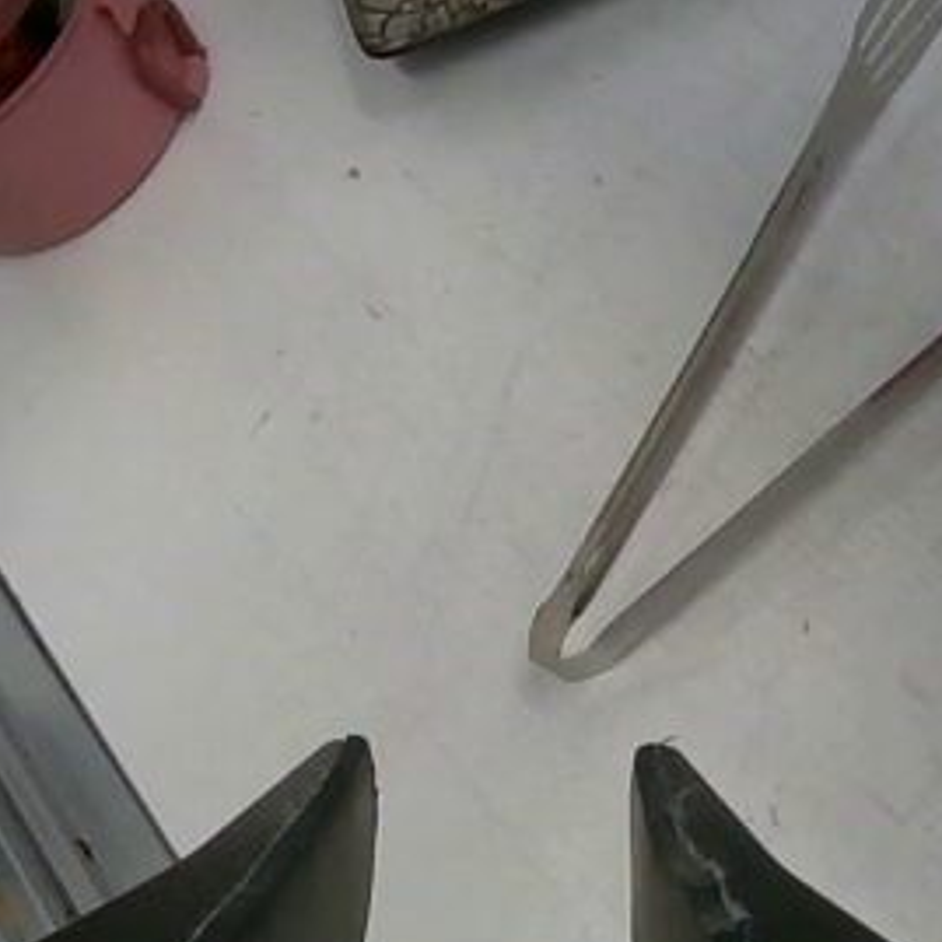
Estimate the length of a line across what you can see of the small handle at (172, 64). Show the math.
Actual size ~ 4.4 cm
Opposite edges: (139, 12), (199, 106)
Apparent size = sqrt((199 - 139)**2 + (106 - 12)**2) = 112 px
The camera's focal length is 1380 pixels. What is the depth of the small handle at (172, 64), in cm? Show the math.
Depth = focal length * actual size / apparent size = 1380 * 4.4 / 112 = 54.2 cm
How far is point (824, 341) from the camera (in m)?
0.435
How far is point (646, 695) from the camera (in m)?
0.419
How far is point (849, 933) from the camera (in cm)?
9.5
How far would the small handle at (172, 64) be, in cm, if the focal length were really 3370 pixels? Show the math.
Depth = focal length * actual size / apparent size = 3370 * 4.4 / 112 = 132.4 cm
